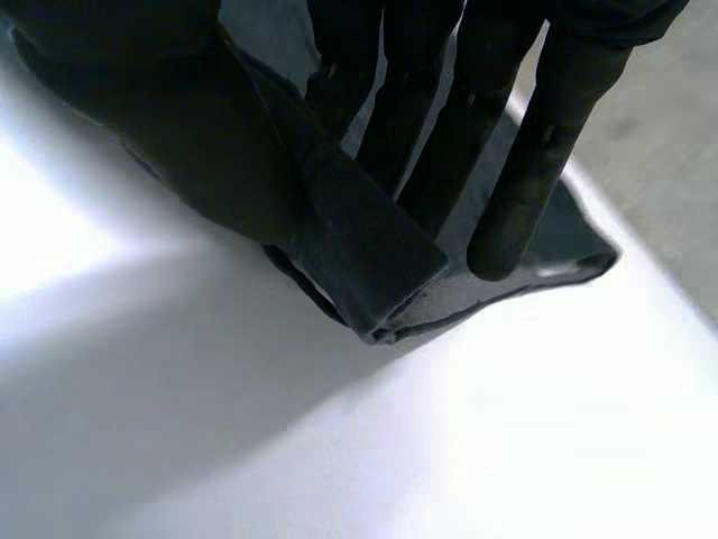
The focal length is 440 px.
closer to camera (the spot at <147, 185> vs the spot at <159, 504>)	spot at <159, 504>
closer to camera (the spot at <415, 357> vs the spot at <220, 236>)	spot at <220, 236>
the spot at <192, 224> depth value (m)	0.181
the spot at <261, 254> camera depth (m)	0.190
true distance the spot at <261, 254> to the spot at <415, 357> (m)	0.089
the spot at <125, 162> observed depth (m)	0.178
